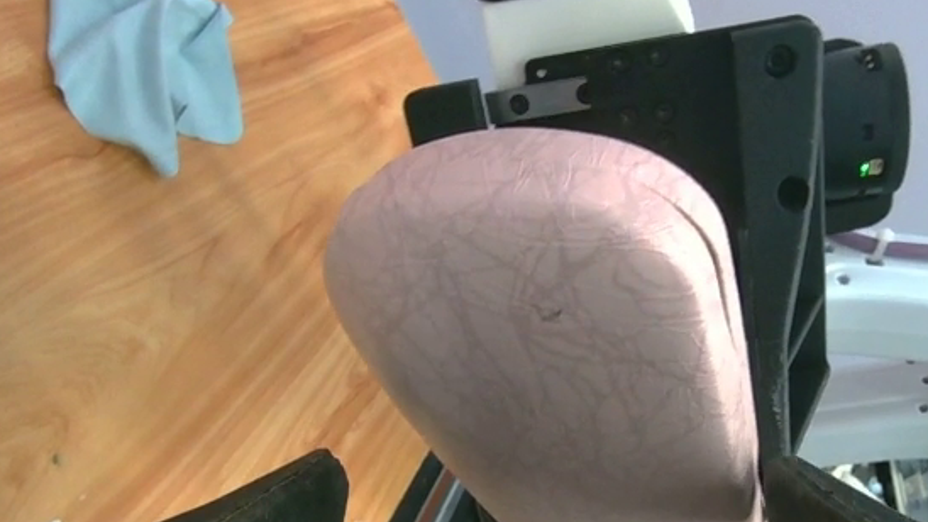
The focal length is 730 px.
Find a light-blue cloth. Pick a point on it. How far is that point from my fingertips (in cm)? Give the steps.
Where the fingertips would meet: at (553, 459), depth ~ 14.9 cm
Light-blue cloth: at (141, 63), depth ~ 34.7 cm
Forward = object depth - fingertip depth = 34.7 - 14.9 = 19.8 cm
Right of the fingertips ~ -19.8 cm
Down from the fingertips ~ -16.5 cm
Distance = sqrt(forward**2 + right**2 + down**2) = sqrt(19.8**2 + (-19.8)**2 + (-16.5)**2) = 32.5 cm
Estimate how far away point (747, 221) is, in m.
0.184
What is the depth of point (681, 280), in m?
0.093
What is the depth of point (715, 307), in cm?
9.8
